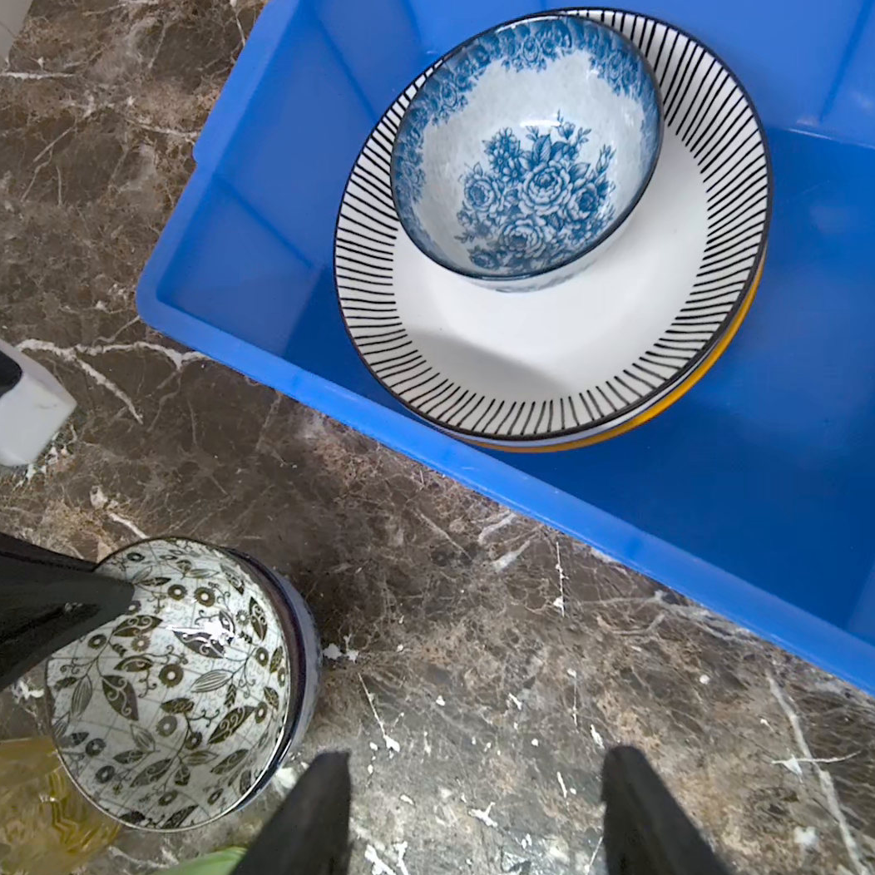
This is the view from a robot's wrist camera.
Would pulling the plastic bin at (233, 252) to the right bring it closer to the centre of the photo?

yes

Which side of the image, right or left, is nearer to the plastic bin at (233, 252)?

left

